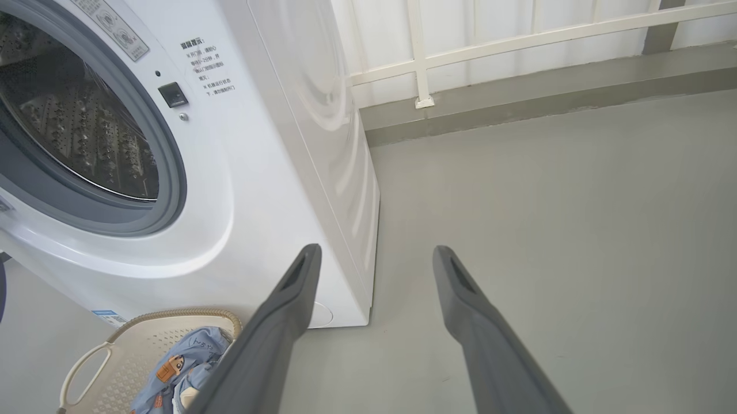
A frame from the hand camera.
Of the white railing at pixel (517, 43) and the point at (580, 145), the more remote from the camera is the white railing at pixel (517, 43).
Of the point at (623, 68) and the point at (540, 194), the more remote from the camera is the point at (623, 68).
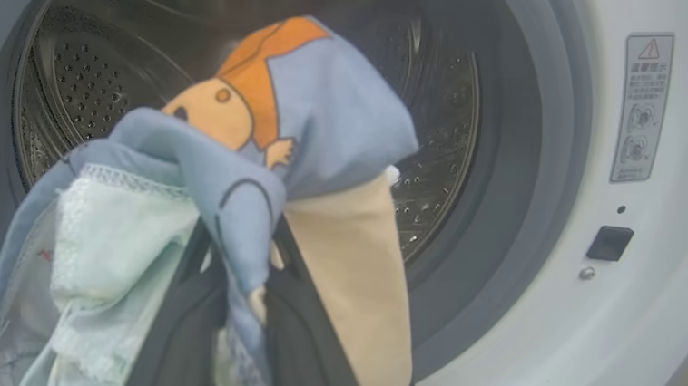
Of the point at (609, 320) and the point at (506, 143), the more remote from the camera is the point at (609, 320).
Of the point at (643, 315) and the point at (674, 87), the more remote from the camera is the point at (643, 315).
